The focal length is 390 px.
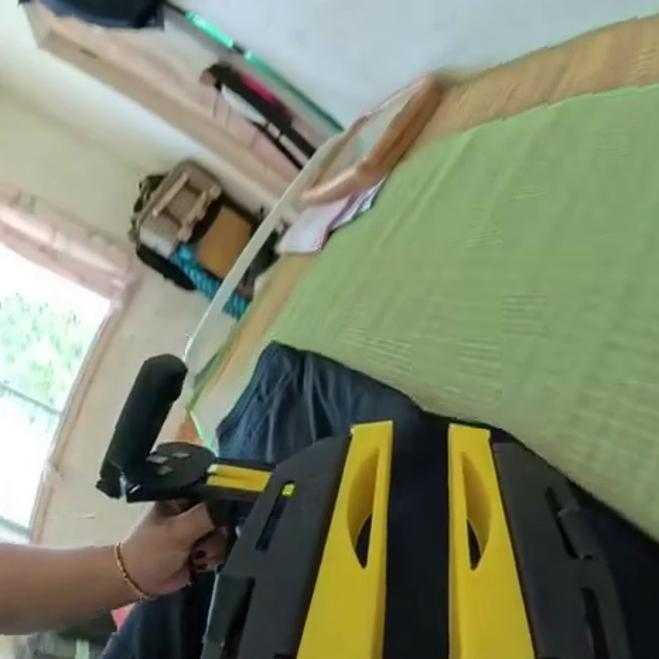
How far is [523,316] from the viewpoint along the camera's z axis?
27.4 centimetres

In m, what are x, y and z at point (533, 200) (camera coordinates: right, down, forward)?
(0.185, -0.133, 0.347)

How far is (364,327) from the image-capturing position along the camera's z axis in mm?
465

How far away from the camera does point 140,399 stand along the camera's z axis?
29.2cm

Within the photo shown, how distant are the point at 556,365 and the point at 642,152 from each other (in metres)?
0.226

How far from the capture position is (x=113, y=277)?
104.45 inches

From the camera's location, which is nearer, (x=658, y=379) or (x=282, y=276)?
(x=658, y=379)

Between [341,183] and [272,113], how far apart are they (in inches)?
20.77

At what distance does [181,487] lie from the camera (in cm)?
27.6

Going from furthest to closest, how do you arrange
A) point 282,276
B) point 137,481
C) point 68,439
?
point 68,439
point 282,276
point 137,481

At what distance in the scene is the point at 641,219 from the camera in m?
0.234

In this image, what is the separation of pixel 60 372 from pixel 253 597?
10.524 feet

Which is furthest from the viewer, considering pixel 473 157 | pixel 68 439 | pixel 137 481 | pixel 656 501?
pixel 68 439

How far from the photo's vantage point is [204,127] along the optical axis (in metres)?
1.799

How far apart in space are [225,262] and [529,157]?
194.9 cm

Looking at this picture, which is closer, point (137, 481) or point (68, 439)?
point (137, 481)

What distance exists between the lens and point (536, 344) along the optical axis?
0.819ft

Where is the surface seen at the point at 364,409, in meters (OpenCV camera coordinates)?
(0.029, 0.066, 0.332)

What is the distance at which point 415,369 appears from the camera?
344 millimetres

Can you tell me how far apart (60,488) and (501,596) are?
11.050ft

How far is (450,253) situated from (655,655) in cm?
38.2

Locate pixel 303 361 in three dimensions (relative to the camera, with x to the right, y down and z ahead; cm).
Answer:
(-3.2, 3.7, 48.9)
